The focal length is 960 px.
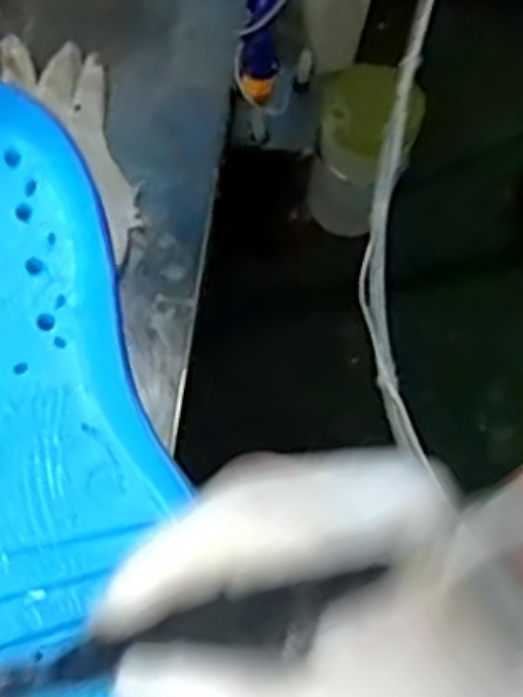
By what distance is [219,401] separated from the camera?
1.095 meters

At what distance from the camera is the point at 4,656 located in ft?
0.987

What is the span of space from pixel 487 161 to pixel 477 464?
45.7cm

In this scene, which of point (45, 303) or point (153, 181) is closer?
point (45, 303)

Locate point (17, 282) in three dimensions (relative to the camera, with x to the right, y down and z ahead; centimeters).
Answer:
(-8.7, -2.3, 33.4)

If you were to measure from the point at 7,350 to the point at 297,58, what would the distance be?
518 millimetres

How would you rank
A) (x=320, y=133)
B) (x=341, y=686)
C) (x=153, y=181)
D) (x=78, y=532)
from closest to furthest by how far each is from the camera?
(x=341, y=686)
(x=78, y=532)
(x=153, y=181)
(x=320, y=133)

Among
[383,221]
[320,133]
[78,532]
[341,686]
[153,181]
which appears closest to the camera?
[341,686]

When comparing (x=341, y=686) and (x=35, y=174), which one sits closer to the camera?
(x=341, y=686)

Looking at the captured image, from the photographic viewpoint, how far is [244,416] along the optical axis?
43.34 inches

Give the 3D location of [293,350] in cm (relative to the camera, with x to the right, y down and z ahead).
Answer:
(3.5, 0.2, 108.9)

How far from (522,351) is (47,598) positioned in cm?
124.7

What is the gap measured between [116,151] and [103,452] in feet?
1.235

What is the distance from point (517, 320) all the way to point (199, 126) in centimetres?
91.7

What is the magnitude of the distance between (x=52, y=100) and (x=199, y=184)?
11.4 centimetres

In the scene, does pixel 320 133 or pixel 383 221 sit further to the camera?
pixel 320 133

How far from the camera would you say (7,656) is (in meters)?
0.301

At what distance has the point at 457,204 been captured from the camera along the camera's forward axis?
4.830ft

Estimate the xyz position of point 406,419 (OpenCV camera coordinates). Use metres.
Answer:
(0.065, 0.033, 0.441)

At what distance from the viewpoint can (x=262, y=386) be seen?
3.596ft

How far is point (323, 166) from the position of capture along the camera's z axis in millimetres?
781

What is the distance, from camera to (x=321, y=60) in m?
1.051

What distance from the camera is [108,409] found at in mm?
318
